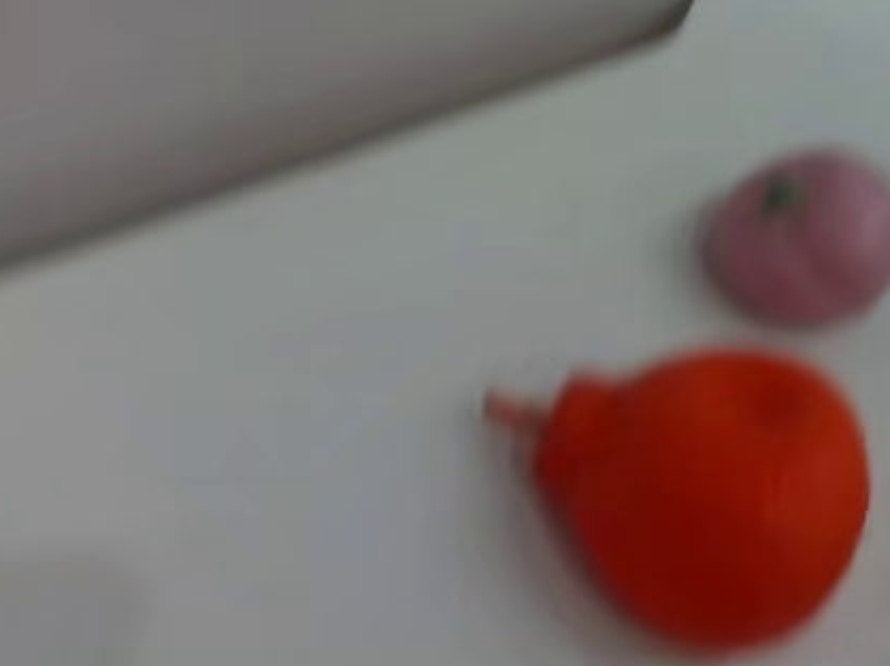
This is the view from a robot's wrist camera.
Operator: If this photo were placed immediately to the left of another photo, would the red-orange lumpy fruit toy located at 714,492 be closer to the join than to this photo's outer edge?
Robot: yes
Operator: To keep a napkin apart from the red-orange lumpy fruit toy located at 714,492, which side of the photo, right or left, should it be placed on?
Robot: left
